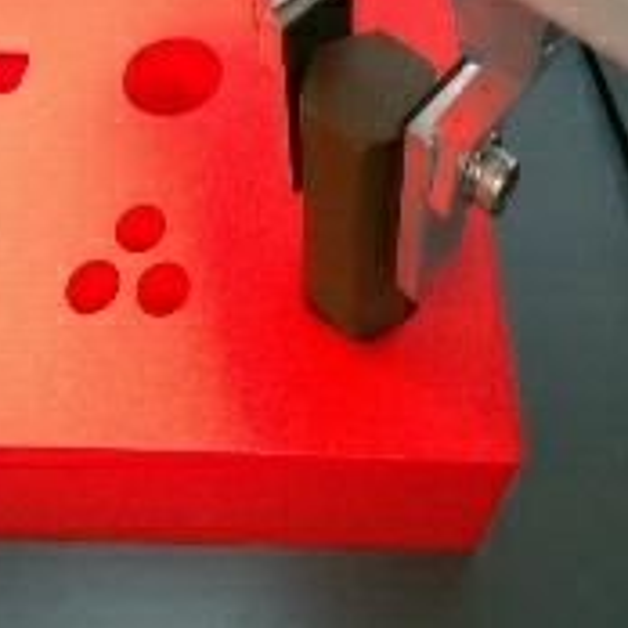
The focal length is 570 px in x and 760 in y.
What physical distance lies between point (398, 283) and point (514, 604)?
92mm

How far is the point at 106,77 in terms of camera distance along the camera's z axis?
0.209 meters

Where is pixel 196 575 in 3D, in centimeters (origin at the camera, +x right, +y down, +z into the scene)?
(-3.7, 6.2, 17.7)

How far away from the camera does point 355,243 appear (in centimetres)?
13.6

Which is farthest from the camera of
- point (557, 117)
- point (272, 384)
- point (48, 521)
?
point (557, 117)

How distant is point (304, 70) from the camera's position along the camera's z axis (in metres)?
0.136

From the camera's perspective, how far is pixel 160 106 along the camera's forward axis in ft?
0.768

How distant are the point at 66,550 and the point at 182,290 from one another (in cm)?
7.3

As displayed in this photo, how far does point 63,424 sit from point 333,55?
9.7 centimetres

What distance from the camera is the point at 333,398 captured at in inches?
5.92

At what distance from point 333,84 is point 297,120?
0.053 ft

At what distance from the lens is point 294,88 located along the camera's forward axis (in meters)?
0.136

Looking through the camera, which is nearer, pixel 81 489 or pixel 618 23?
pixel 618 23

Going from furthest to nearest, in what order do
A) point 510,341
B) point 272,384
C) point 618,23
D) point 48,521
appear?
point 510,341 > point 48,521 > point 272,384 > point 618,23

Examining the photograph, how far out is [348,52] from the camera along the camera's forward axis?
0.438 feet

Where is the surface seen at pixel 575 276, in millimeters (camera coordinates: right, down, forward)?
(112, -12, 235)

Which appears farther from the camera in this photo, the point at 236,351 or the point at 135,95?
the point at 135,95

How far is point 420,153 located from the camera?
0.376ft

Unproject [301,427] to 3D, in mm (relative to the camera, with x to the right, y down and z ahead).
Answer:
(-3, 22, 146)

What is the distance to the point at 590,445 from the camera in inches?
7.84

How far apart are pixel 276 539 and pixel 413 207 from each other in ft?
0.318

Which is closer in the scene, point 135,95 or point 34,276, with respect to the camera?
point 34,276

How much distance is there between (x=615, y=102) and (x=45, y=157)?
263mm
